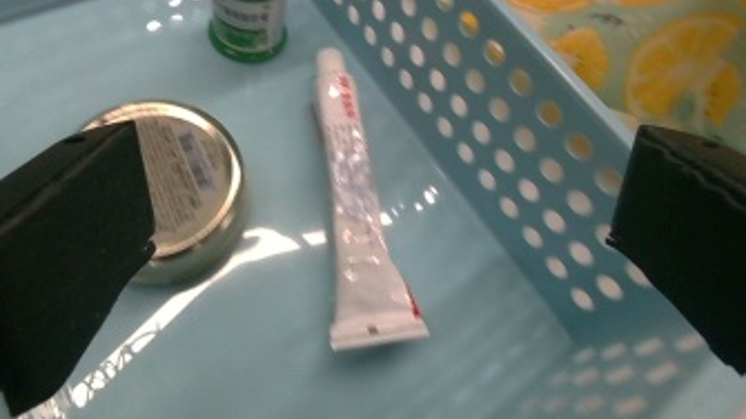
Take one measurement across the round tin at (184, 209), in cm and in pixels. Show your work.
True size ~ 7.1 cm
Edges: (150, 104), (205, 273)
Size in pixels = sqrt((205 - 150)**2 + (273 - 104)**2) = 178 px
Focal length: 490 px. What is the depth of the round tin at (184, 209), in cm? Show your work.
Depth = focal length * true size / size in pixels = 490 * 7.1 / 178 = 19.5 cm
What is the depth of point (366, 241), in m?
0.185
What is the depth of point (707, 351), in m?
0.123
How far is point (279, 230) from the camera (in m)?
0.204
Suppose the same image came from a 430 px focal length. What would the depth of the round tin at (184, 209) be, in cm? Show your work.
Depth = focal length * true size / size in pixels = 430 * 7.1 / 178 = 17.2 cm
